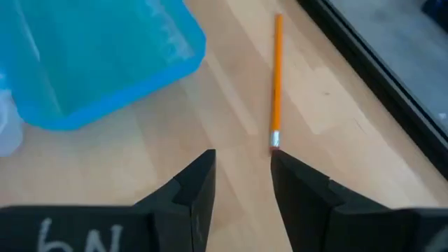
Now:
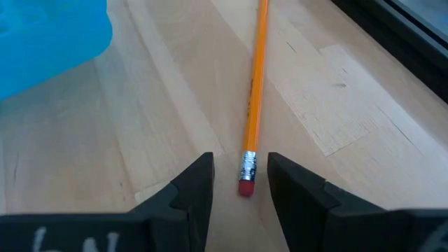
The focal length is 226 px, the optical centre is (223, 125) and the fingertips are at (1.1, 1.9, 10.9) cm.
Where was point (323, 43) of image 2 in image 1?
[317, 65]
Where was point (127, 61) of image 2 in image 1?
[199, 78]
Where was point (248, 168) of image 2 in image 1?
[275, 140]
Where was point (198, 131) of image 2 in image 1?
[244, 118]
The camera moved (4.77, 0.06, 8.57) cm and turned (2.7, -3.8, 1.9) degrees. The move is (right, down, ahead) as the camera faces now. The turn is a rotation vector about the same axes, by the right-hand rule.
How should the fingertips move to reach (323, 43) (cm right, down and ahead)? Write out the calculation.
In image 1: (317, 65)
Lens distortion: small
Without the rotation = (317, 65) rotated by (-2.7, 3.8, -1.9) degrees = (332, 71)
Shift in y = 71 - 43 = 28 px
Pixels from centre = 71 - 125 = -54 px
Depth = (focal length · move down - pixels from centre · move ahead) / shift = (226 · 0.06 - (-54) · 8.57) / 28 = (13.56 - (-462.78)) / 28 = 476.34 / 28 = 17.0 cm
Right of the camera = (x - centre x) · depth / focal length = (323 - 223) · 17.0 / 226 = 7.5 cm
Down from the camera = (y - centre y) · depth / focal length = (43 - 125) · 17.0 / 226 = -6.2 cm
Offset = (right, down, depth) - fingertips = (7.5, -6.2, 17.0) - (1.1, 1.9, 10.9) = (6.4, -8.1, 6.1) cm
Between the fingers? no
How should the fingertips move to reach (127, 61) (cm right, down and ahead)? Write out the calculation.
In image 1: (199, 78)
Lens distortion: small
Without the rotation = (199, 78) rotated by (-2.7, 3.8, -1.9) degrees = (213, 90)
Shift in x = 213 - 127 = 86 px
Pixels from centre = 213 - 223 = -10 px
Depth = (focal length · move right - pixels from centre · move ahead) / shift = (226 · 4.77 - (-10) · 8.57) / 86 = (1078.02 - (-85.7)) / 86 = 1163.72 / 86 = 13.5 cm
Right of the camera = (x - centre x) · depth / focal length = (127 - 223) · 13.5 / 226 = -5.7 cm
Down from the camera = (y - centre y) · depth / focal length = (61 - 125) · 13.5 / 226 = -3.8 cm
Offset = (right, down, depth) - fingertips = (-5.7, -3.8, 13.5) - (1.1, 1.9, 10.9) = (-6.8, -5.7, 2.6) cm
Between the fingers? no
